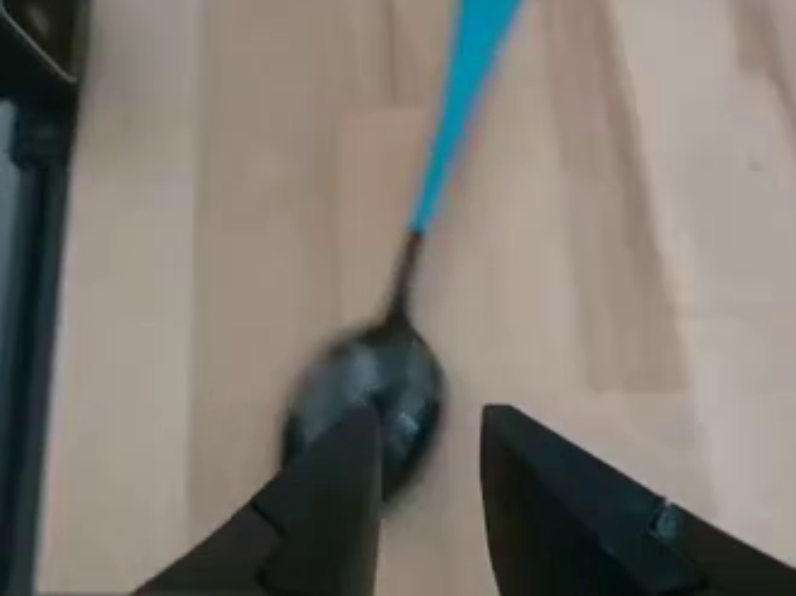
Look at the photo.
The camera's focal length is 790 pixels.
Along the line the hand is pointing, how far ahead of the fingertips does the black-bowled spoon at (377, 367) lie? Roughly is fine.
Approximately 9 centimetres.
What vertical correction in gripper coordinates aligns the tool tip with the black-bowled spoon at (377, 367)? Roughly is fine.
Down by 3 centimetres.
